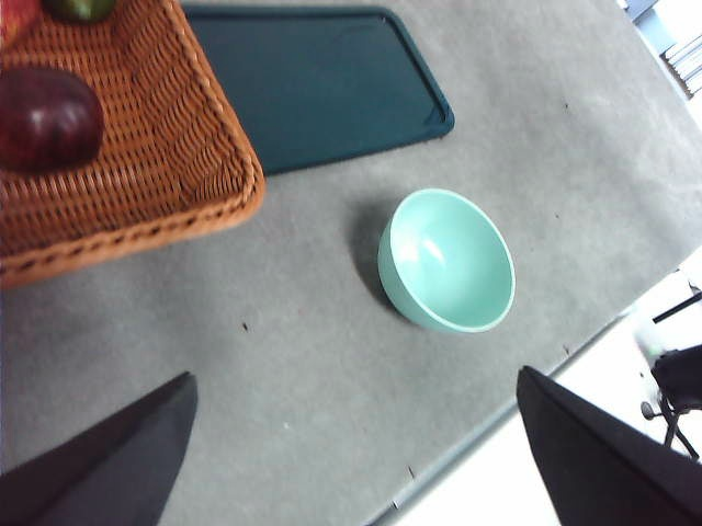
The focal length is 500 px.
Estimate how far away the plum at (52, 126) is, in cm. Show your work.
Physical span ≈ 5.8 cm
Edges: (52, 68), (52, 173)
Span in pixels = 173 - 68 = 105 px
Distance = focal length · physical span / span in pixels = 500 · 5.8 / 105 = 27.6 cm
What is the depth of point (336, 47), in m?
0.50
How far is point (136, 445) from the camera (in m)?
0.09
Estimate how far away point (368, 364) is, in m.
0.38
